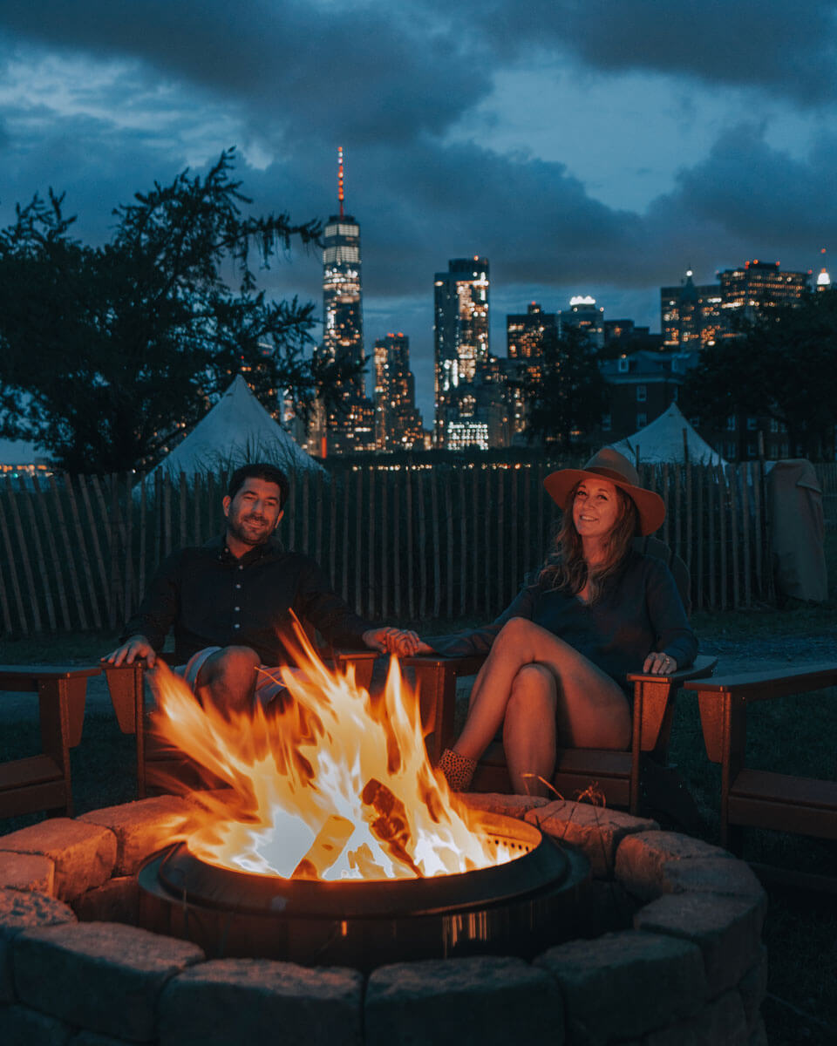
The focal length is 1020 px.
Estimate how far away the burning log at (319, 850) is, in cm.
236.3
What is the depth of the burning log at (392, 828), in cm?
241.4
